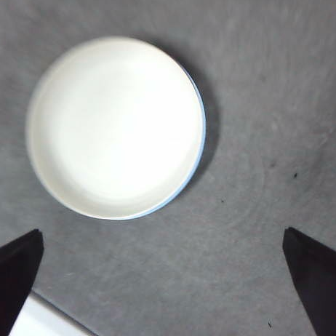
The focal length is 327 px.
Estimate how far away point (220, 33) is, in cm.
37.8
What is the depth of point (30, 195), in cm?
42.6
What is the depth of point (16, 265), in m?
0.104
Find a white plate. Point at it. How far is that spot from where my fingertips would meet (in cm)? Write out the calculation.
Where the fingertips would meet: at (165, 239), depth: about 12.3 cm
White plate: at (115, 127), depth: about 38.9 cm
Ahead = object depth - fingertip depth = 38.9 - 12.3 = 26.6 cm
Right of the fingertips: about -5.8 cm
Down from the fingertips: about -6.9 cm
Distance = sqrt(ahead^2 + right^2 + down^2) = sqrt(26.6^2 + (-5.8)^2 + (-6.9)^2) = 28.1 cm
